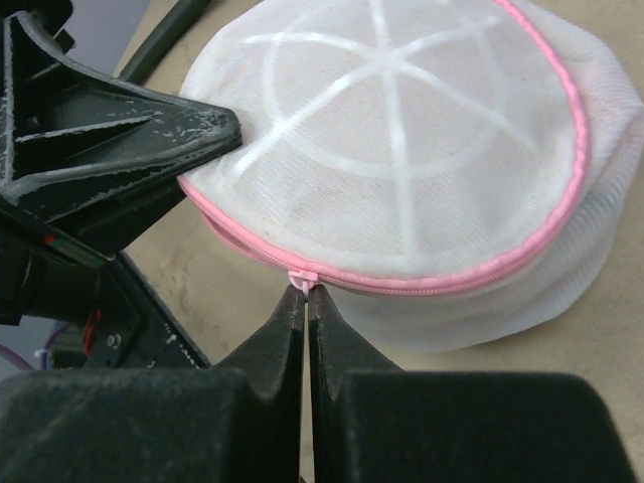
(1) Taking 5.5 cm as the threshold, is the pink zip @ column 484, row 274 beyond it from the camera?
Solution: yep
(2) Which is further off, pixel column 296, row 231 or pixel column 600, row 370?
Solution: pixel column 600, row 370
(3) Say how much deeper pixel column 323, row 24 sits than pixel column 326, row 194. Report lengths in cm. No need to be exact. Digits only.
Solution: 2
(4) depth of pixel column 337, row 197
Report lengths in cm. No need to be exact. Digits only.
Solution: 14
